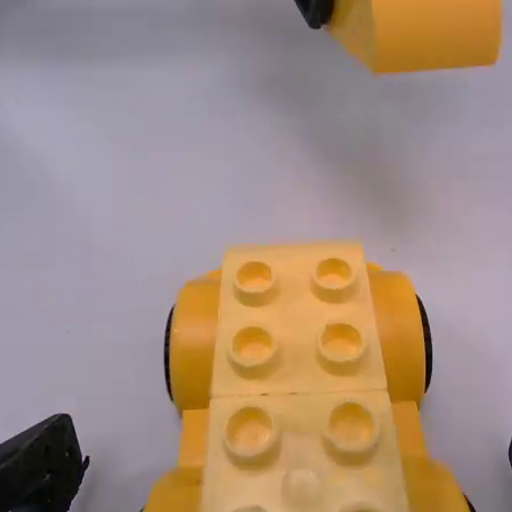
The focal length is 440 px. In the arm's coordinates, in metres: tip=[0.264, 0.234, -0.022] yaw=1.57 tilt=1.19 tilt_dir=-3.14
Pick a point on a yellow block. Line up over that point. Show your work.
Yellow block: at (389, 34)
Spot straight below the gripper: (296, 437)
Error right in the picture ≈ 0.023 m
Error up in the picture ≈ 0.073 m
Picture right, in the arm's axes = (cos(yaw), sin(yaw)) = (cos(1.57), sin(1.57)) = (0.001, 1.000)
Picture up, in the arm's axes = (-sin(yaw), cos(yaw)) = (-1.000, 0.001)
Move = error right * picture right + error up * picture up = 0.023 * (0.001, 1.000) + 0.073 * (-1.000, 0.001) = (-0.073, 0.023) m
Goal = tip + move = (0.264, 0.234) + (-0.073, 0.023) = (0.191, 0.257) m
Distance to move = sqrt((-0.073)^2 + 0.023^2) = 0.077 m
Lined up before the move (within 0.02 m)? 0.077 >= 0.02, so no
